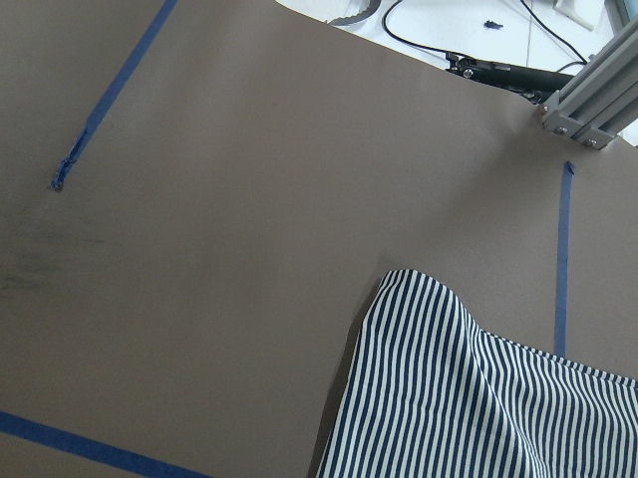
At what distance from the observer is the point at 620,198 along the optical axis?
444 mm

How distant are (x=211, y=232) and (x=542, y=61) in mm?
577

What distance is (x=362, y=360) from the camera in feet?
1.071

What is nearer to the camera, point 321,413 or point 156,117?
point 321,413

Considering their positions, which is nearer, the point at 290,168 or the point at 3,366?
the point at 3,366

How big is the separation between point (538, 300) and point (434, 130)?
0.174 m

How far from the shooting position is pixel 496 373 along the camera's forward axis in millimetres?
345

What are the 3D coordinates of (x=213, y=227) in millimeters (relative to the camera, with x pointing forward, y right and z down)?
(342, -78, -10)

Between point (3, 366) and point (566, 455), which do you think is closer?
point (3, 366)

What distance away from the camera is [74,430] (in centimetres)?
27.2

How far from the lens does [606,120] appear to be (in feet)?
1.398

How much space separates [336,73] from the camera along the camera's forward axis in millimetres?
428

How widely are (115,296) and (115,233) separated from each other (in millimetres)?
46

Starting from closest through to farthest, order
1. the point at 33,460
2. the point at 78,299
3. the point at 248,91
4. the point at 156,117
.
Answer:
the point at 33,460 < the point at 78,299 < the point at 156,117 < the point at 248,91

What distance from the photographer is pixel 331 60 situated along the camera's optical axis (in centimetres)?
43.3

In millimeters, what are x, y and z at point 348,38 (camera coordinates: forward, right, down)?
(449, 28, -197)

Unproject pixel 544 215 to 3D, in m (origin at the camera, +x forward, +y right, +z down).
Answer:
(0.415, 0.202, -0.023)

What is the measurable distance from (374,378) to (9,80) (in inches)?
13.90

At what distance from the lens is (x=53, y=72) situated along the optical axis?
0.363 metres

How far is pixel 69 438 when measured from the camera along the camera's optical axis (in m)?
0.270

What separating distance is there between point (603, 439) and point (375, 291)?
7.92 inches

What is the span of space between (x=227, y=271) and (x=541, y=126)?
1.113 ft

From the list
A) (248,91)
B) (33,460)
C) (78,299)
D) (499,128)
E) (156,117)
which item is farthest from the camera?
(499,128)
